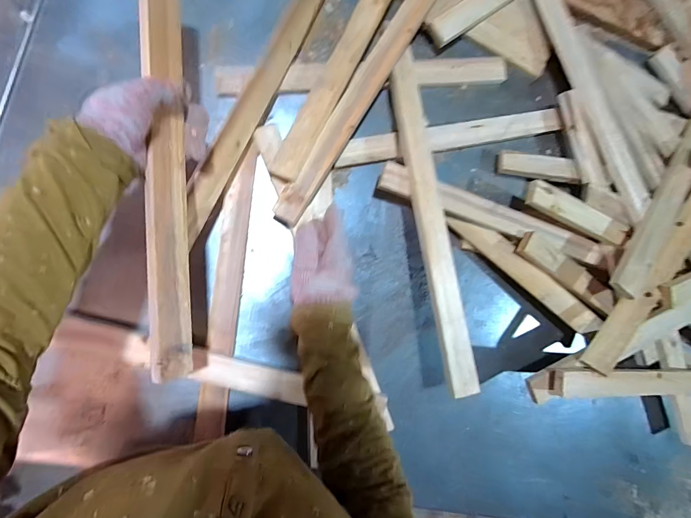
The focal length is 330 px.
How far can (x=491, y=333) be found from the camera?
0.594 m

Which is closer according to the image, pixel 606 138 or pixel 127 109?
pixel 127 109

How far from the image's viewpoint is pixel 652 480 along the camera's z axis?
2.093ft

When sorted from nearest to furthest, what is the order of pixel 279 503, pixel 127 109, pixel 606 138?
pixel 279 503 < pixel 127 109 < pixel 606 138

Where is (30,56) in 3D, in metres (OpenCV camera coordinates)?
(-0.437, -0.282, 0.463)

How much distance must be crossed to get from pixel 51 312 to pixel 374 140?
0.461 metres

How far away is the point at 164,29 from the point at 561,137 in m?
0.663

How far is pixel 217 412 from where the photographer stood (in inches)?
19.03

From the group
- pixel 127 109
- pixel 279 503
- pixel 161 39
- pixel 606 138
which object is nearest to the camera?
pixel 279 503

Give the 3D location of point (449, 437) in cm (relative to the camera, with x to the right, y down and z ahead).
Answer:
(17.9, 30.8, 57.5)

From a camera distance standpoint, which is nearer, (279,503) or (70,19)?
(279,503)

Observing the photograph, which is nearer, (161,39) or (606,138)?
(161,39)

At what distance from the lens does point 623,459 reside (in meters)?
0.640

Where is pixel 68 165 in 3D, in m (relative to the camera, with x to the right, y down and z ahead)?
(-0.238, -0.080, 0.287)

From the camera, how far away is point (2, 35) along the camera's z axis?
45.3 centimetres

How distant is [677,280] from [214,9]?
0.826 m

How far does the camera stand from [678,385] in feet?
2.014

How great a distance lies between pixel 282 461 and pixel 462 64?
63.8 centimetres

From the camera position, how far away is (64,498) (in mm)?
194

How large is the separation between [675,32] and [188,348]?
101.6 centimetres

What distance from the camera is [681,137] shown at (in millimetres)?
613

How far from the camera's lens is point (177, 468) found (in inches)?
9.18

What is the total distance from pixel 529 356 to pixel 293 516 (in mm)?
549
